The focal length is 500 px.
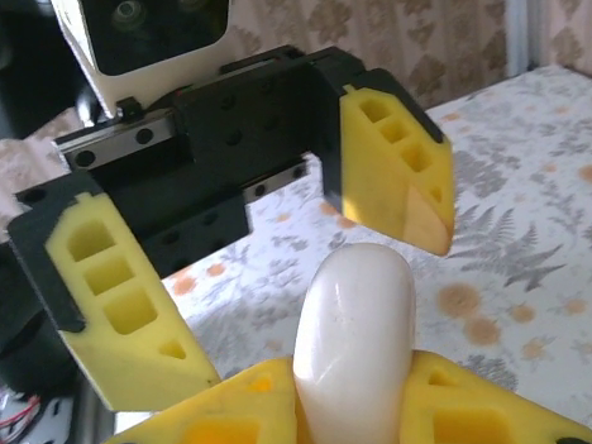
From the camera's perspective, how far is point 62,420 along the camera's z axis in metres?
0.46

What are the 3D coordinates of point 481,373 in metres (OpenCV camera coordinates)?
(0.147, 0.120, 0.384)

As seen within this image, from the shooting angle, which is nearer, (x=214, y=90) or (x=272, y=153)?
(x=214, y=90)

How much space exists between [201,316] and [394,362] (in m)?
0.47

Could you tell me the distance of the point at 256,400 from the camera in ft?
0.25

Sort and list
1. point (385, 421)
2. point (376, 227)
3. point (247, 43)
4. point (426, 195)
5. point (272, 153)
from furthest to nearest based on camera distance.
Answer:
point (247, 43)
point (272, 153)
point (376, 227)
point (426, 195)
point (385, 421)

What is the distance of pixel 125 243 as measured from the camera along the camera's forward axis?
0.444ft

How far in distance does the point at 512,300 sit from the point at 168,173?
355 mm

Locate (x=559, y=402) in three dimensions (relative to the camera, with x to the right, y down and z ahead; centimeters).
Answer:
(19.2, 13.2, 34.8)

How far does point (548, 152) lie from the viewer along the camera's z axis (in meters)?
0.58

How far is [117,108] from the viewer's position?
172 millimetres

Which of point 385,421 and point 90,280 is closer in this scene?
point 385,421

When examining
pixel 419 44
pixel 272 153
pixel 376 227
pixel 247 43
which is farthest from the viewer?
pixel 419 44

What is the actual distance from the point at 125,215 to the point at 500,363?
32.7cm

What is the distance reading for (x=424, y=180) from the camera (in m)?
0.16

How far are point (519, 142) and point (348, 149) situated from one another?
52.5cm

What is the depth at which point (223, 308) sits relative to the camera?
529 mm

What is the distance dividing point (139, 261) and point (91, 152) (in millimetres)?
51

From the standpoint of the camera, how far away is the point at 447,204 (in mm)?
155

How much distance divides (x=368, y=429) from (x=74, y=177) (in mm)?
113

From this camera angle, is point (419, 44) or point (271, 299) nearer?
point (271, 299)

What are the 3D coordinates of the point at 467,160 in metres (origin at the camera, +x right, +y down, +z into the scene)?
(0.220, -0.079, 0.614)

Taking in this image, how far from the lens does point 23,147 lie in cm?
70.9
